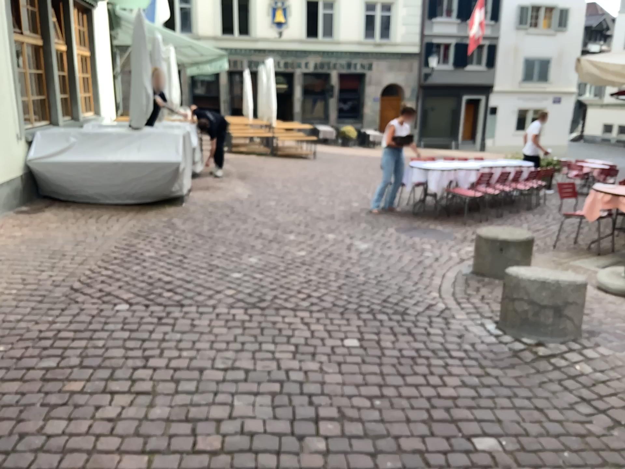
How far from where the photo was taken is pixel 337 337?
3.25 m

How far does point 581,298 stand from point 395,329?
1.14 metres

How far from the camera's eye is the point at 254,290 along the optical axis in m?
3.98

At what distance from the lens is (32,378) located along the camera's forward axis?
2.57m

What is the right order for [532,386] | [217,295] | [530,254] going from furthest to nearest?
[530,254] > [217,295] > [532,386]

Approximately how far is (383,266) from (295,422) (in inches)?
108

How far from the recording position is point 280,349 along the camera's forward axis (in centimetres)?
302

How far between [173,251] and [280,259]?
1.00 m

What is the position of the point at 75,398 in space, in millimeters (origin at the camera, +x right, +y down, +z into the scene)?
(-1066, 752, 2412)

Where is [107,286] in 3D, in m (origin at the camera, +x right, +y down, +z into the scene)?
(-1.48, 0.38, 3.87)

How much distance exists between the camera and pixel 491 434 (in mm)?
2277

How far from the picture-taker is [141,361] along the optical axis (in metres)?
2.77

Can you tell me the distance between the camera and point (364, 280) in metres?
4.43

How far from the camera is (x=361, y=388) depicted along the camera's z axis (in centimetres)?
264

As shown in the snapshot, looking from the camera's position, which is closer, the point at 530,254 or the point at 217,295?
the point at 217,295

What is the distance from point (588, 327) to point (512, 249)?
1262mm

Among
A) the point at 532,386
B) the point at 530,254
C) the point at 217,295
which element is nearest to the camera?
the point at 532,386

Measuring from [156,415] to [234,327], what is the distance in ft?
3.37

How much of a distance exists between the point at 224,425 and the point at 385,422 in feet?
2.34

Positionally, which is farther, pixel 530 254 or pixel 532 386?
pixel 530 254

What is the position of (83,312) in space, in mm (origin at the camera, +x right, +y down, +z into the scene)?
(-1440, 500, 3363)

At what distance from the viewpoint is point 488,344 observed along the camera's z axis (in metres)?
3.23
